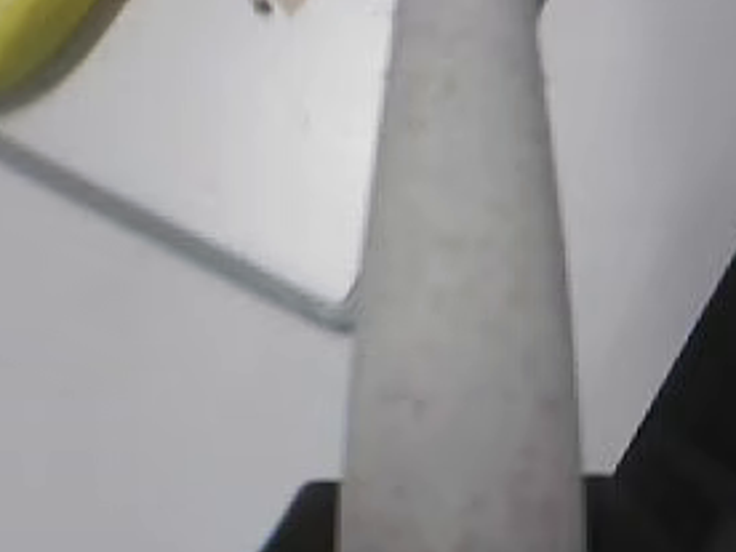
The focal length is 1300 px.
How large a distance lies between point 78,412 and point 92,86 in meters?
0.10

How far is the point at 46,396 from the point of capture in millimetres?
419

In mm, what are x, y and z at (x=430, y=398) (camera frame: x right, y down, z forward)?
(5, 9, 95)

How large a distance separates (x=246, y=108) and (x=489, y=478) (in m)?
0.32

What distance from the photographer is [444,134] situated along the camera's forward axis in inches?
4.31

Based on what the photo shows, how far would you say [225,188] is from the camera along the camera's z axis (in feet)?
1.32

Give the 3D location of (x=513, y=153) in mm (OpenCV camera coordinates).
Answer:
(12, -10, 109)

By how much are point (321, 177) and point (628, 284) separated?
9.7 cm

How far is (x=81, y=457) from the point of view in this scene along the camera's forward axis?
0.42 m

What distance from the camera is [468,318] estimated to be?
98 mm

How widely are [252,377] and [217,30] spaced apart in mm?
106

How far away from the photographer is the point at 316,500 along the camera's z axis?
111 millimetres

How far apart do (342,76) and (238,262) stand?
2.54 inches

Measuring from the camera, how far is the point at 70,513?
416 mm

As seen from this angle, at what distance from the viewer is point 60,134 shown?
1.364 ft

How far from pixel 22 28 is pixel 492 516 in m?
0.33

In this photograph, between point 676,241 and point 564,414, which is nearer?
point 564,414

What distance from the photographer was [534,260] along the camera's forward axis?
0.10 m

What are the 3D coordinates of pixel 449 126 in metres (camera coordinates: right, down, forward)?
(0.007, -0.013, 0.110)

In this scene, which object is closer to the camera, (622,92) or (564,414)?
(564,414)
